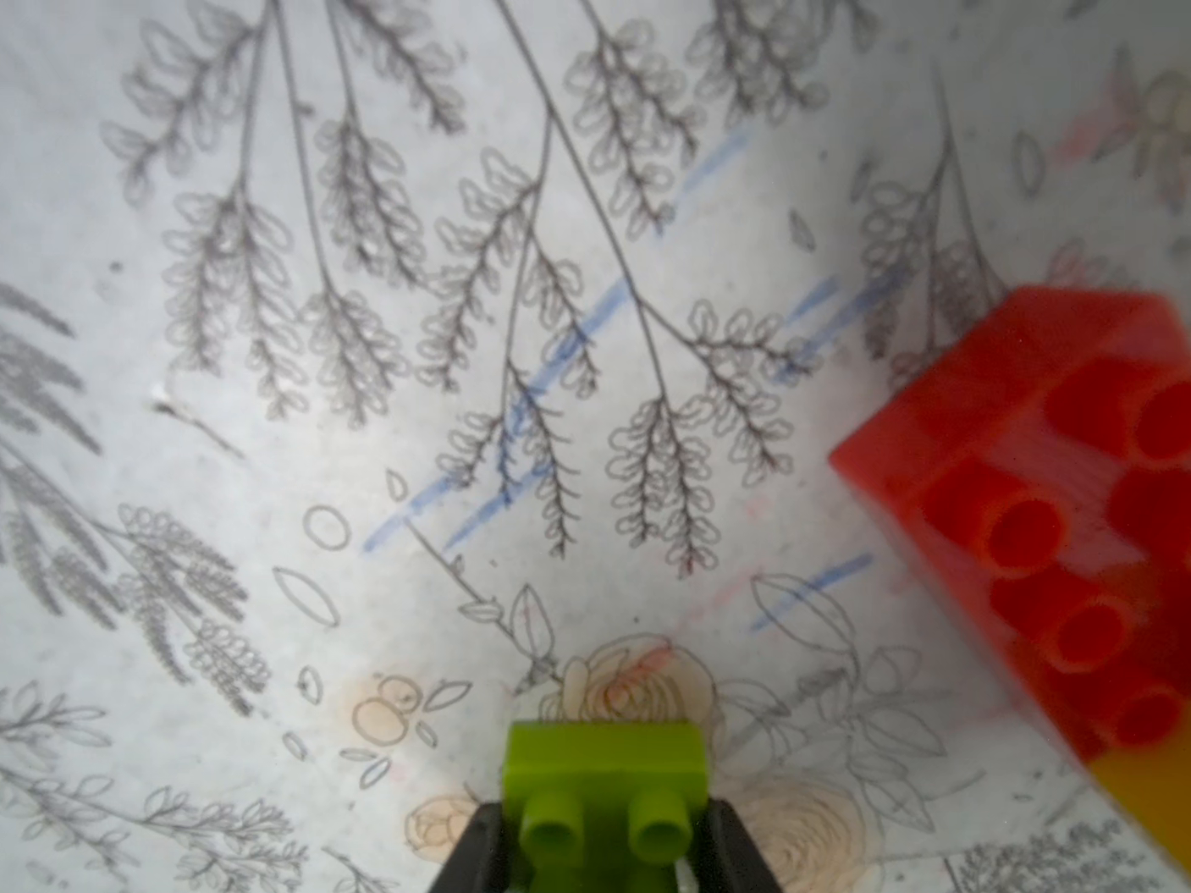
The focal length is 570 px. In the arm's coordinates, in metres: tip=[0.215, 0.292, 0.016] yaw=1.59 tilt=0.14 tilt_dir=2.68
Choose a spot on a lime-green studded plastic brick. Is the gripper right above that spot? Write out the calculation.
Lime-green studded plastic brick: pixel (602, 785)
Where the gripper would land: (605, 832)
Error right in the picture ≈ -0.001 m
Error up in the picture ≈ 0.014 m
Picture right, in the arm's axes = (cos(yaw), sin(yaw)) = (cos(1.59), sin(1.59)) = (-0.019, 1.000)
Picture up, in the arm's axes = (-sin(yaw), cos(yaw)) = (-1.000, -0.019)
Move = error right · picture right + error up · picture up = -0.001 · (-0.019, 1.000) + 0.014 · (-1.000, -0.019) = (-0.014, -0.001) m
New position = tip + move = (0.215, 0.292) + (-0.014, -0.001) = (0.201, 0.291) m
Distance to move = √((-0.014)² + (-0.001)²) = 0.014 m
Lined up (within 0.02 m)? 0.014 < 0.02, so yes
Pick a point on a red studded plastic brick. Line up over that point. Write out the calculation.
Red studded plastic brick: pixel (1053, 463)
Where the gripper would land: (605, 832)
Error right in the picture ≈ 0.046 m
Error up in the picture ≈ 0.064 m
Picture right, in the arm's axes = (cos(yaw), sin(yaw)) = (cos(1.59), sin(1.59)) = (-0.019, 1.000)
Picture up, in the arm's axes = (-sin(yaw), cos(yaw)) = (-1.000, -0.019)
Move = error right · picture right + error up · picture up = 0.046 · (-0.019, 1.000) + 0.064 · (-1.000, -0.019) = (-0.065, 0.045) m
New position = tip + move = (0.215, 0.292) + (-0.065, 0.045) = (0.150, 0.337) m
Distance to move = √((-0.065)² + 0.045²) = 0.079 m
Lined up before the move (within 0.02 m)? 0.079 ≥ 0.02, so no
